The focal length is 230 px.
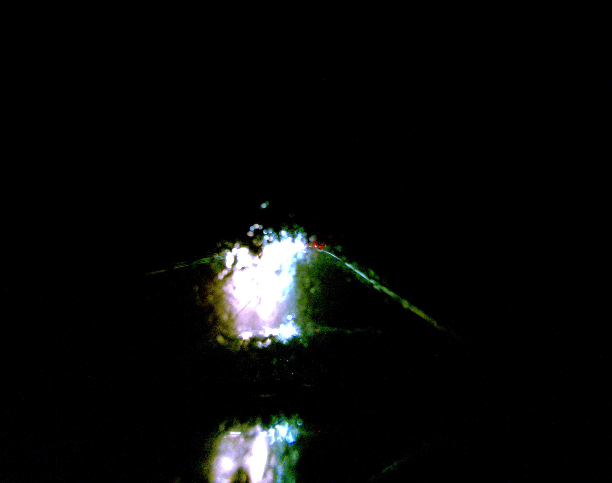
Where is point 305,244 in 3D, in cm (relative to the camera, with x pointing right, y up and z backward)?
(-54, -47, -2517)

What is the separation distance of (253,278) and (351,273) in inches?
253

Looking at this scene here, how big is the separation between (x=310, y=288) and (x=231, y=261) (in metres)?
11.7

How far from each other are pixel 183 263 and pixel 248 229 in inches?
1275

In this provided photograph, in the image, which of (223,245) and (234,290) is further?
(223,245)

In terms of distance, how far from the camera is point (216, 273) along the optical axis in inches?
473

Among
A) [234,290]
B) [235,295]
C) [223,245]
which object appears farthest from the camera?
[223,245]

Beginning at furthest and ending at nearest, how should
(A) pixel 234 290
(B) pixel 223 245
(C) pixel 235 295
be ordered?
1. (B) pixel 223 245
2. (A) pixel 234 290
3. (C) pixel 235 295

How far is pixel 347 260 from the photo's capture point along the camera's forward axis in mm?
15486

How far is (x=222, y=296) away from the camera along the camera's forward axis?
6826mm

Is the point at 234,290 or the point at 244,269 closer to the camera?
the point at 234,290

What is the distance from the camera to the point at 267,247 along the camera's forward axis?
47.4 ft

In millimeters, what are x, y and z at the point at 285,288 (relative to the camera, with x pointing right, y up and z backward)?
(-847, -1593, -7699)

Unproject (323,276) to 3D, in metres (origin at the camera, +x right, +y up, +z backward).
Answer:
(0.58, -1.57, -10.13)

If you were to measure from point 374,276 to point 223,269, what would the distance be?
9.39 meters

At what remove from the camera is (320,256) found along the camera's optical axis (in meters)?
25.2

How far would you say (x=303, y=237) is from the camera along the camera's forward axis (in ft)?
82.6

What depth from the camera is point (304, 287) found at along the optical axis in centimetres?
788

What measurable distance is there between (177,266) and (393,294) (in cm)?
899

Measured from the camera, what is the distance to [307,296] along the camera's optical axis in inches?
261

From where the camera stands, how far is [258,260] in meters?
14.4

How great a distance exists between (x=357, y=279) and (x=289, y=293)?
3631 millimetres
